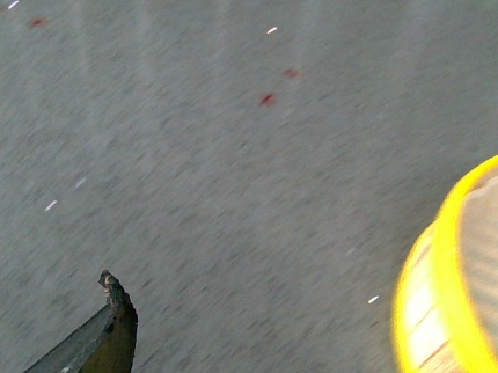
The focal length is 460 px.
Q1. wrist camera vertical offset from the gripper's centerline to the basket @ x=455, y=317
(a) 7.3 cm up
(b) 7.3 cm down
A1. (b) 7.3 cm down

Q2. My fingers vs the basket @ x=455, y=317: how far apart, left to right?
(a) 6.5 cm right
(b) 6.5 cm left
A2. (a) 6.5 cm right

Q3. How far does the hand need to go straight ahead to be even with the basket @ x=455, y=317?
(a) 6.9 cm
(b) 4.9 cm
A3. (a) 6.9 cm

